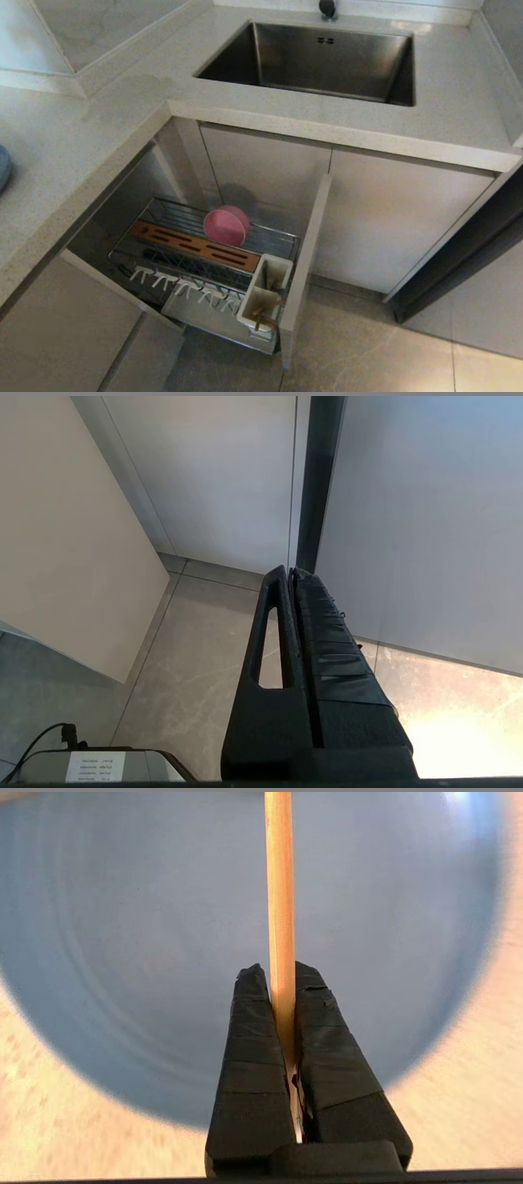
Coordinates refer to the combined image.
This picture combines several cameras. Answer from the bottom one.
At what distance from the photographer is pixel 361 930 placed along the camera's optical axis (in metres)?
0.172

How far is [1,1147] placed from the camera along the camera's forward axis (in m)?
0.161

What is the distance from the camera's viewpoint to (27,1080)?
157 mm

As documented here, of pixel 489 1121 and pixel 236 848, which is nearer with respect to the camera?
pixel 236 848

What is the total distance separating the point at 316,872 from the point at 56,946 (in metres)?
0.120

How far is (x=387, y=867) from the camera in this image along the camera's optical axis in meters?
0.169

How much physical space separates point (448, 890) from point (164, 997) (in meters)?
0.147

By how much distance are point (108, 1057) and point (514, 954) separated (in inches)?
8.91

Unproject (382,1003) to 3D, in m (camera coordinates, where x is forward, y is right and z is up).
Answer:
(0.180, 0.061, -0.008)

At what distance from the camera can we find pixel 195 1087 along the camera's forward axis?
0.534ft

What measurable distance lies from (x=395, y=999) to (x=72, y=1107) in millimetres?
167

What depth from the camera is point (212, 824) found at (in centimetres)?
15.1

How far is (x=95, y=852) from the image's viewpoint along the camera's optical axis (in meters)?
0.143

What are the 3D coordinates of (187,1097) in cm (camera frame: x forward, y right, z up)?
(16.0, -3.4, -5.1)

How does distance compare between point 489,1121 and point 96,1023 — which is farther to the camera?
point 489,1121

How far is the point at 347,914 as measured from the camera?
17.0 cm

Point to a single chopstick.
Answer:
(280, 900)
